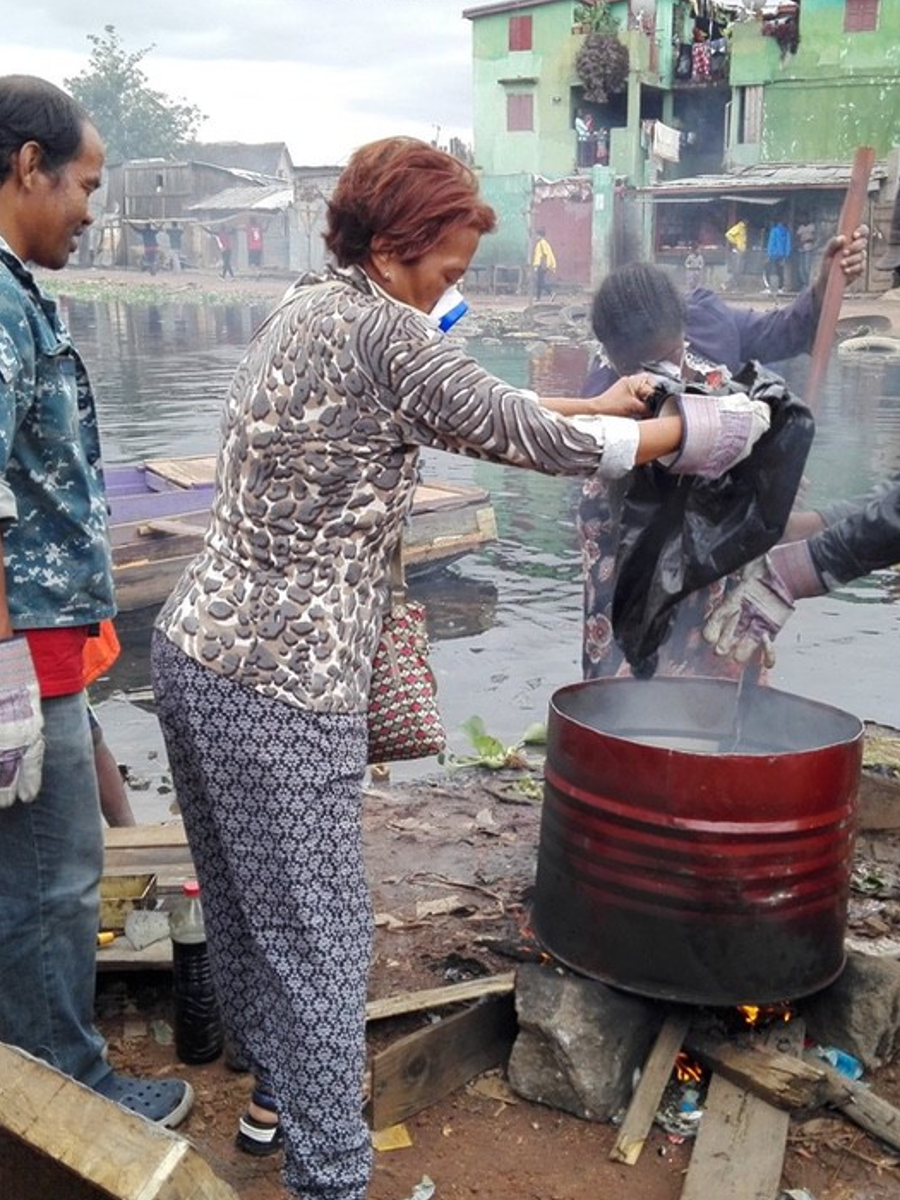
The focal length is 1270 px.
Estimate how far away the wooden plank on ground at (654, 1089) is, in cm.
315.4
